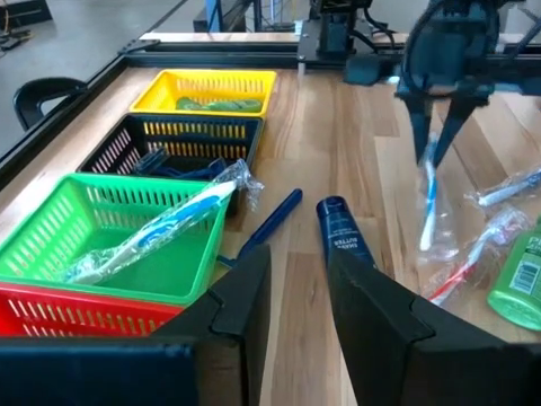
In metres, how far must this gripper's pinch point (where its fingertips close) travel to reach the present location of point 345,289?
0.02

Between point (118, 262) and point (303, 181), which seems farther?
point (303, 181)

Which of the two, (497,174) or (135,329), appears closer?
(135,329)

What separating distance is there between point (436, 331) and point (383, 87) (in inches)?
21.23

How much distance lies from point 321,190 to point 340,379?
190mm

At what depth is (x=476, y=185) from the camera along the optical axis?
0.37 m

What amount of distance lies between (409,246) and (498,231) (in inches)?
2.94

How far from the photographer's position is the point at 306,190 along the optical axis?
37.5cm

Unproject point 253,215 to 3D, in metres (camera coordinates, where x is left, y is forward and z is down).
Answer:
(0.017, 0.349, 0.012)

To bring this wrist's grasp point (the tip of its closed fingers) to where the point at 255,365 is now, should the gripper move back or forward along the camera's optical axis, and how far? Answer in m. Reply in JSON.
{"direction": "back", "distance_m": 0.038}

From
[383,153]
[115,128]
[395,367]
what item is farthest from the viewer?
[383,153]

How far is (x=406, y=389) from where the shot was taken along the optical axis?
0.06m

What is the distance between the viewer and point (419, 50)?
11.63 inches

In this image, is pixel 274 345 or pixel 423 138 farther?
pixel 423 138

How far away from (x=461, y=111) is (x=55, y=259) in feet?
1.21

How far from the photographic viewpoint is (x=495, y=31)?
29.9 centimetres

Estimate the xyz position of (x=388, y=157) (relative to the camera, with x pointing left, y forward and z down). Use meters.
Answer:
(-0.133, 0.413, -0.051)

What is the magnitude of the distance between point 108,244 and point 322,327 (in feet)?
0.65

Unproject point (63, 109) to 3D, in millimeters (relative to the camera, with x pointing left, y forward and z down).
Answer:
(285, 498, -128)

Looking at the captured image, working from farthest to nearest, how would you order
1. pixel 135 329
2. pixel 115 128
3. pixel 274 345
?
pixel 115 128, pixel 274 345, pixel 135 329

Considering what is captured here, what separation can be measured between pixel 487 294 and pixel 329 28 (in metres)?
0.46

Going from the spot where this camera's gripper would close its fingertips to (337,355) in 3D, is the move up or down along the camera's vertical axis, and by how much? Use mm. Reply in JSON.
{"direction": "down", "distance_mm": 82}

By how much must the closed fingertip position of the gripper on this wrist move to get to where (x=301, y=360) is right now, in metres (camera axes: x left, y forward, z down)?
(-0.012, 0.132, 0.085)

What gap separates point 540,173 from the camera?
0.37m

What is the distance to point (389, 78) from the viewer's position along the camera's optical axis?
0.37m

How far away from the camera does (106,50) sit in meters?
3.25

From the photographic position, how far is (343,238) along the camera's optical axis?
29.5cm
